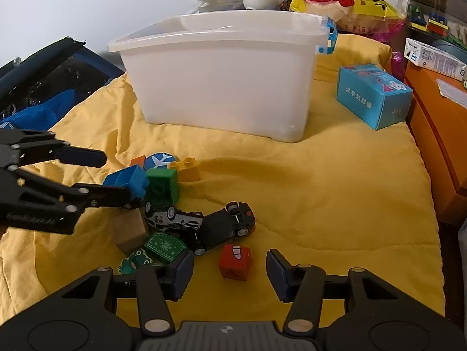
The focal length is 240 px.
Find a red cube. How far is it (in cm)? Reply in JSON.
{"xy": [235, 261], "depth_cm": 17.6}
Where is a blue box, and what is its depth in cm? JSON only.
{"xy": [374, 97], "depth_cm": 28.0}
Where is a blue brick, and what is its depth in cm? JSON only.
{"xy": [128, 179], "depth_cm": 20.7}
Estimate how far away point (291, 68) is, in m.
0.21
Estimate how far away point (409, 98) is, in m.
0.28
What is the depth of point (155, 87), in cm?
29.2
